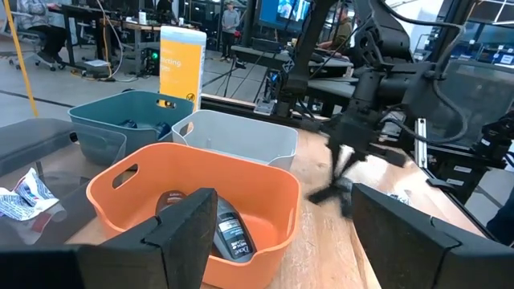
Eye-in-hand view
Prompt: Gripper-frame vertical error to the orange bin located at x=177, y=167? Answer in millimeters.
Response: Move the gripper 92 mm down.

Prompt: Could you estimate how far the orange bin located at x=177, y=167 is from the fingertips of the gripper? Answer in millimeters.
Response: I'd put it at 274 mm.

